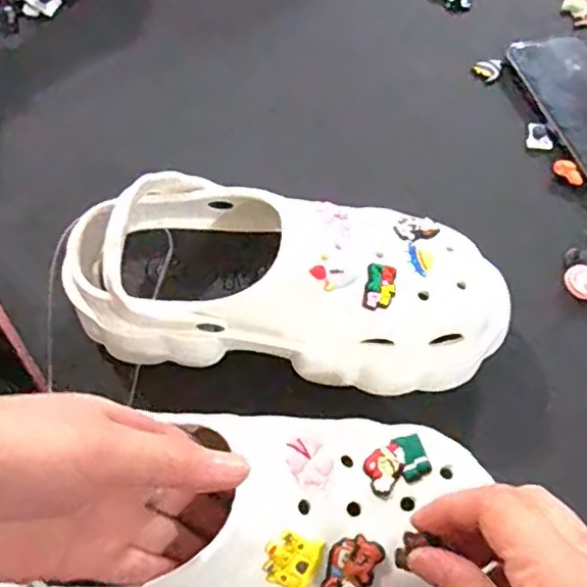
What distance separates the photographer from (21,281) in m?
0.541

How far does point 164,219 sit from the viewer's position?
1.339ft

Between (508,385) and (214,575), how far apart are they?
0.767ft

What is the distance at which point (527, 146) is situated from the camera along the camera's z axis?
542mm

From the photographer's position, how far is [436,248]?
1.277ft

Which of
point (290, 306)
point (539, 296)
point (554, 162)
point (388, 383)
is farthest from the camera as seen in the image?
point (554, 162)

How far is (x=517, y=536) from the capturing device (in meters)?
0.233

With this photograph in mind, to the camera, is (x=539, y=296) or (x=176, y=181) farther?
(x=539, y=296)

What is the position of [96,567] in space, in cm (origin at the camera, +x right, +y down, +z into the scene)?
(-8.3, 11.6, 27.4)

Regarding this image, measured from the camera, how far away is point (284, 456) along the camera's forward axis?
0.305 meters

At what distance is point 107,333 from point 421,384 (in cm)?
19.3

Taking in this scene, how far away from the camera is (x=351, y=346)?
0.379 m

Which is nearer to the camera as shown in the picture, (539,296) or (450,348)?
(450,348)

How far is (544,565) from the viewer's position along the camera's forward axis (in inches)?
8.76

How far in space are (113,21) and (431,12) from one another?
0.967 ft

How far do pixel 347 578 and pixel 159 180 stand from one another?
0.789 ft

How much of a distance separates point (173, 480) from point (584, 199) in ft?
1.341

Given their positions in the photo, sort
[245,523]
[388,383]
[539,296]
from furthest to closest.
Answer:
[539,296] > [388,383] > [245,523]

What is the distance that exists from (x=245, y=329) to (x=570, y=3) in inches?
19.31

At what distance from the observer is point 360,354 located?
0.384 m

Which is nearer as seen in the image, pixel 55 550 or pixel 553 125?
pixel 55 550

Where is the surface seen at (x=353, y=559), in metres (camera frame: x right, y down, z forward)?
(0.028, 0.124, 0.303)

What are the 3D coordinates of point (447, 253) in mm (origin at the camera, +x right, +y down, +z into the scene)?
(92, -24, 390)
